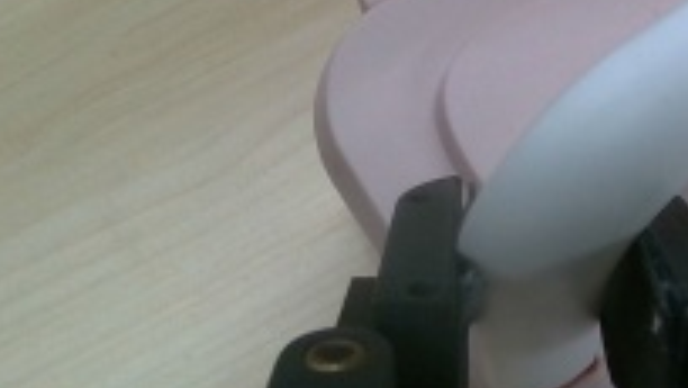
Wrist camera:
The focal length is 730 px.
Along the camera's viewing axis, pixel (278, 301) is 28.5 centimeters out.
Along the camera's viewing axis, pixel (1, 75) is 30.4 centimeters out.
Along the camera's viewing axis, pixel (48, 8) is 30.8 centimeters out.
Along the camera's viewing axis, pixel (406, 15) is 13.7 centimeters out.
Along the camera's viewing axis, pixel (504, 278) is 9.1 centimeters out.
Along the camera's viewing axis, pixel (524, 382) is 11.1 centimeters out.
